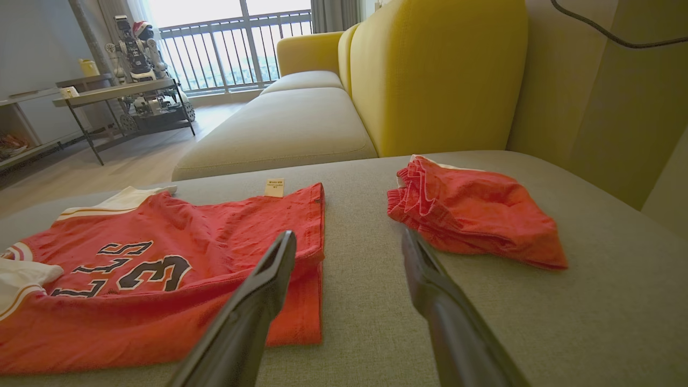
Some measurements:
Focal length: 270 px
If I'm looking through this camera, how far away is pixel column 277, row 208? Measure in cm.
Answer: Looks like 35.1 cm.
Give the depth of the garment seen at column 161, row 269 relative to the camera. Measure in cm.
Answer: The depth is 27.5 cm.
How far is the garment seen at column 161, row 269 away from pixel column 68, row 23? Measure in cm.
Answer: I'd say 385.2 cm.
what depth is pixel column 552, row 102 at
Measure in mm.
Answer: That's 526 mm.
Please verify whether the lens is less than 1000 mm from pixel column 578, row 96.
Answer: Yes
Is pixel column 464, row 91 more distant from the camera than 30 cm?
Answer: Yes
